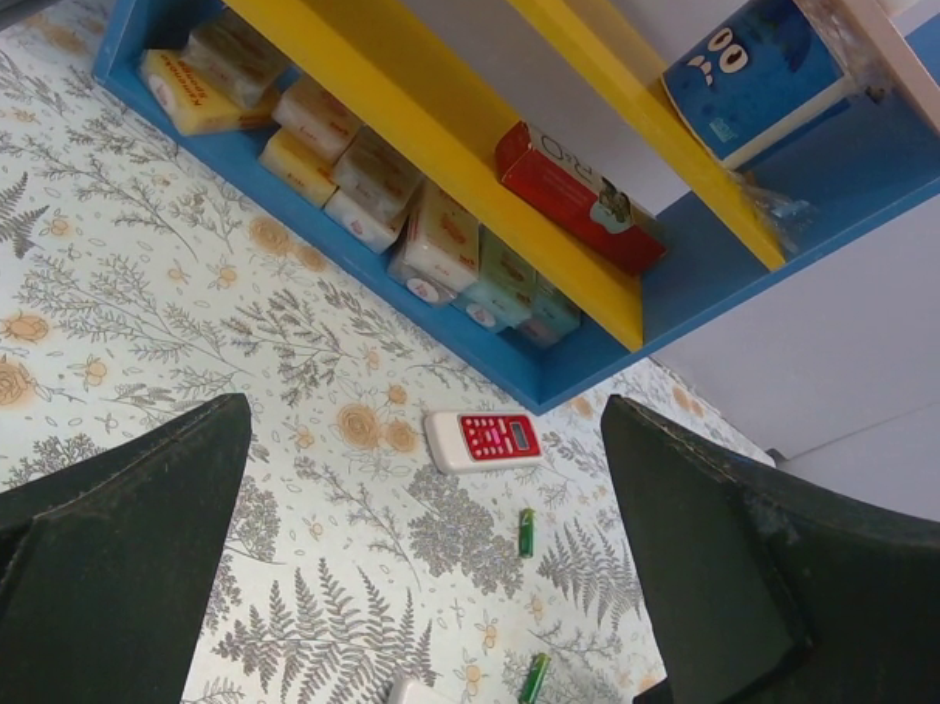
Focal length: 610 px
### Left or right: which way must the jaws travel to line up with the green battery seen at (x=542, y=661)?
right

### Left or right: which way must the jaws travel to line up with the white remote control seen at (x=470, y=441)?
right

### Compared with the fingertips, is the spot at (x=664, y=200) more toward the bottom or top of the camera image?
top

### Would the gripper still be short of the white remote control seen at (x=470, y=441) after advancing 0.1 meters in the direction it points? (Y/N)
Y

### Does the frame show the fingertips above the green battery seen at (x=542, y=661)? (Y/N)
Y

